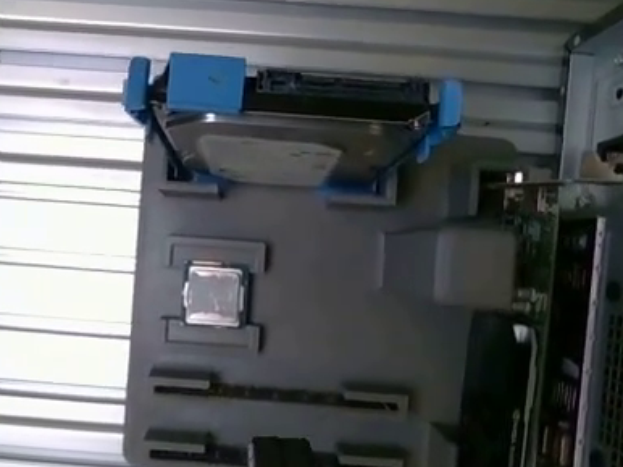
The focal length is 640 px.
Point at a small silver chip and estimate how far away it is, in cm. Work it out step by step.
Location: (213, 286)
Opposite edges: (183, 295), (246, 295)
Size in pixels = 246 - 183 = 63 px
Actual size ≈ 3.5 cm
Depth = focal length * actual size / size in pixels = 640 * 3.5 / 63 = 35.6 cm
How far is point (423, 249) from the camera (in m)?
0.261
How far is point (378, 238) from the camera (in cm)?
36.9
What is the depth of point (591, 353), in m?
0.317
